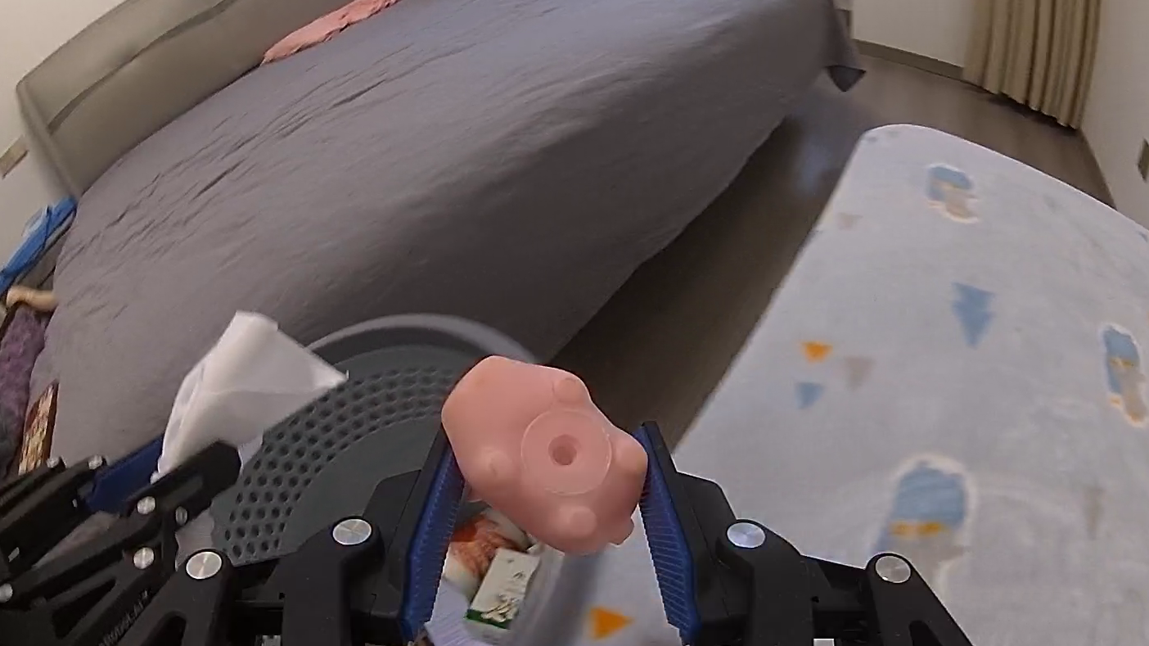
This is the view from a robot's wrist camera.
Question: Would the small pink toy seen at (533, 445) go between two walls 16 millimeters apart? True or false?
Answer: false

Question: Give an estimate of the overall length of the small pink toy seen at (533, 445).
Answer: 47 millimeters

